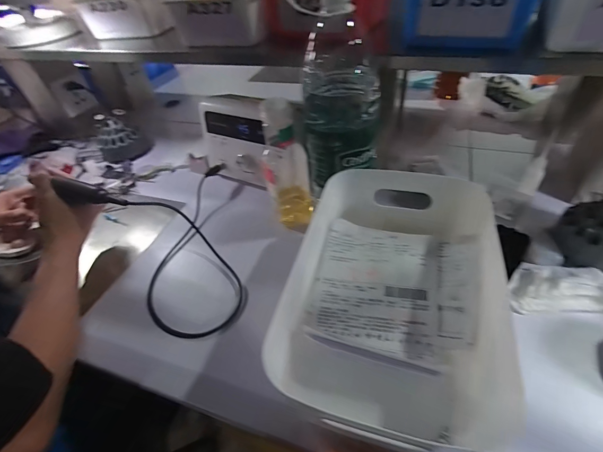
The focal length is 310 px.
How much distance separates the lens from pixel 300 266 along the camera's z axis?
1.102 feet

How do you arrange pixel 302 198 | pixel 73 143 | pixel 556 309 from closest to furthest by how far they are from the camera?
pixel 556 309 < pixel 302 198 < pixel 73 143

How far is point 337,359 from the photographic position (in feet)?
1.13

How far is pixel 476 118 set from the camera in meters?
0.71

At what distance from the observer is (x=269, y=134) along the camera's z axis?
17.17 inches

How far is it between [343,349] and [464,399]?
127 mm

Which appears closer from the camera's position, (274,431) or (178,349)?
(274,431)

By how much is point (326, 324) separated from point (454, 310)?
0.488 feet

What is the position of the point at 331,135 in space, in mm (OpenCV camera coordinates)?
(39, -118, 399)

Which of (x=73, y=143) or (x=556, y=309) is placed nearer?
(x=556, y=309)

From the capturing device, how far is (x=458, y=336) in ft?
1.09

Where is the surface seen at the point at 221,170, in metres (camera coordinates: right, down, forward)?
(-0.155, -0.107, 0.606)

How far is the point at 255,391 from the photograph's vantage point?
1.355 ft

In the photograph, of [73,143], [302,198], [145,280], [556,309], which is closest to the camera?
[556,309]

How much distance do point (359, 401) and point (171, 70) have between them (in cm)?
123.8

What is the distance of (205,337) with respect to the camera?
1.321 feet

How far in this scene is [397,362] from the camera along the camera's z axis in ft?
1.10

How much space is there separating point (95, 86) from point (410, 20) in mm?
843

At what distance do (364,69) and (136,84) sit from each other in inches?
33.50

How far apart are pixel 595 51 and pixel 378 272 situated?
0.34m

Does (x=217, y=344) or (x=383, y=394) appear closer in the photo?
(x=383, y=394)

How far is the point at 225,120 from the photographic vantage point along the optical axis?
55.6cm

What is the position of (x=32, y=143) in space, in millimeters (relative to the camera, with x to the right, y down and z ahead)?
(-712, -218, 843)
